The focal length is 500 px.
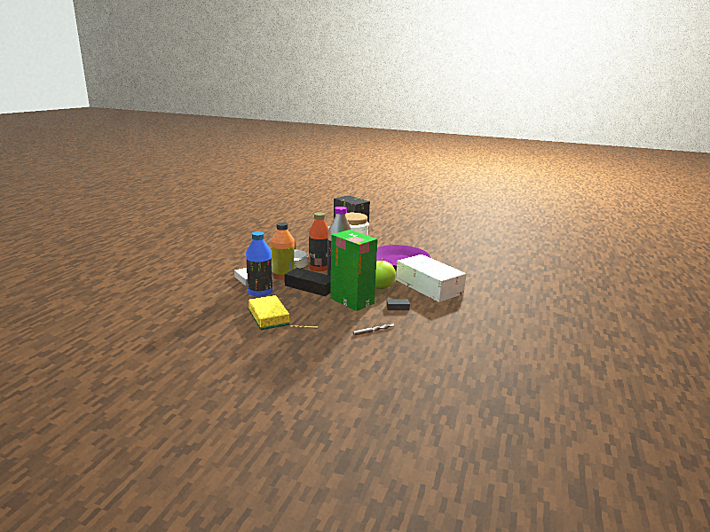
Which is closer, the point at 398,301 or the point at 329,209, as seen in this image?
the point at 398,301

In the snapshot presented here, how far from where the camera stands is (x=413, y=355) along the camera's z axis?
1.05 meters

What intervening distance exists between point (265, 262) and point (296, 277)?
10.2 cm

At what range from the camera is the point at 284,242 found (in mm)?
1349

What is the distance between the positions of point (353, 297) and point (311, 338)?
0.17m

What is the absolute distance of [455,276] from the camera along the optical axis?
1.29 metres

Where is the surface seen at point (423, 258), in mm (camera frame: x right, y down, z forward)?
(192, -21, 1408)

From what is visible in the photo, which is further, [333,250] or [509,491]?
[333,250]

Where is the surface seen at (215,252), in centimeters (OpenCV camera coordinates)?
(-43.5, -4.3, 156.8)

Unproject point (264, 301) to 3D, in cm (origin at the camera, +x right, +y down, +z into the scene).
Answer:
(-21.5, 8.3, 119.2)

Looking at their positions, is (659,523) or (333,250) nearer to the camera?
(659,523)

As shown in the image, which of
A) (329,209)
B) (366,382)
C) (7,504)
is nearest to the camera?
(7,504)

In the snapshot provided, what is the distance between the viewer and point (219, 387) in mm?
921

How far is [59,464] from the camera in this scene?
737mm

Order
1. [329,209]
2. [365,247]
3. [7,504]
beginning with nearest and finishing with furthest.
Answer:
[7,504] → [365,247] → [329,209]

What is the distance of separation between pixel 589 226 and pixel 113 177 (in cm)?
218.5

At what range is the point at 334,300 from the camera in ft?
4.18

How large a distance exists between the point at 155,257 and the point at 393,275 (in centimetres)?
72.4

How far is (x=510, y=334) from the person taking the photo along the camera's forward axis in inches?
44.90

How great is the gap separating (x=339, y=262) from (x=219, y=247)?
1.805 feet

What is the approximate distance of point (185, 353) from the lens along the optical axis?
1.02 meters

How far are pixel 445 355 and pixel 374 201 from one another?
125.9 cm

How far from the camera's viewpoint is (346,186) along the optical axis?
2467 mm
